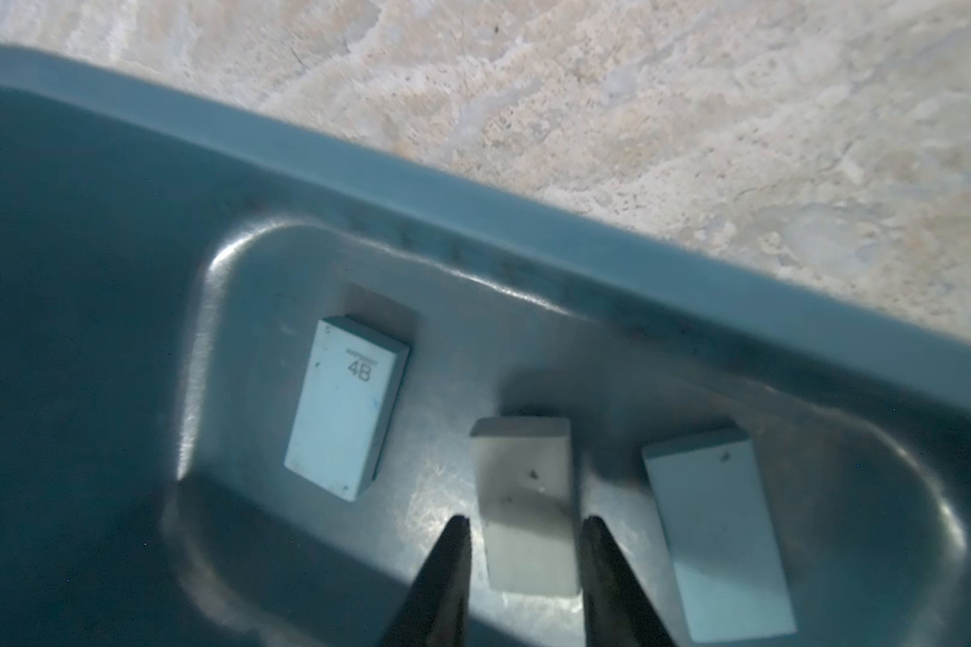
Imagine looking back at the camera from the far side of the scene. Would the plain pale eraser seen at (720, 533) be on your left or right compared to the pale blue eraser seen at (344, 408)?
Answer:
Left
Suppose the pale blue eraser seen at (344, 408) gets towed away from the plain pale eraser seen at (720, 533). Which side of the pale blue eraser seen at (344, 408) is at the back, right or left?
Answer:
Right
